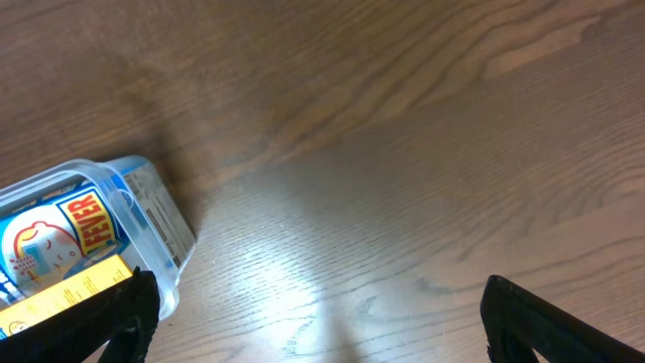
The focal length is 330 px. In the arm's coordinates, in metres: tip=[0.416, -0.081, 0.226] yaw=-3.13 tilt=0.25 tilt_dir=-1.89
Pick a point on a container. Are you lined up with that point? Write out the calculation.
Container: at (157, 243)
Where the gripper would land: (301, 168)
Gap right in the image ≈ -0.119 m
Gap up in the image ≈ -0.051 m
Image right, in the arm's axes = (cos(yaw), sin(yaw)) = (cos(-3.13), sin(-3.13)) = (-1.000, -0.012)
Image up, in the arm's axes = (-sin(yaw), cos(yaw)) = (0.012, -1.000)
Move = gap right × image right + gap up × image up = -0.119 × (-1.000, -0.012) + (-0.051) × (0.012, -1.000) = (0.118, 0.052) m
Target = tip + move = (0.416, -0.081) + (0.118, 0.052) = (0.534, -0.029) m
Distance to move = √(0.118² + 0.052²) = 0.129 m
Lined up (within 0.02 m)? 0.129 ≥ 0.02, so no
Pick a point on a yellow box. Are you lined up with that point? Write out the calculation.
Yellow box: at (108, 272)
Where the gripper would land: (301, 168)
Gap right in the image ≈ -0.150 m
Gap up in the image ≈ -0.066 m
Image right, in the arm's axes = (cos(yaw), sin(yaw)) = (cos(-3.13), sin(-3.13)) = (-1.000, -0.012)
Image up, in the arm's axes = (-sin(yaw), cos(yaw)) = (0.012, -1.000)
Move = gap right × image right + gap up × image up = -0.150 × (-1.000, -0.012) + (-0.066) × (0.012, -1.000) = (0.149, 0.068) m
Target = tip + move = (0.416, -0.081) + (0.149, 0.068) = (0.565, -0.013) m
Distance to move = √(0.149² + 0.068²) = 0.164 m
Lined up (within 0.02 m)? 0.164 ≥ 0.02, so no
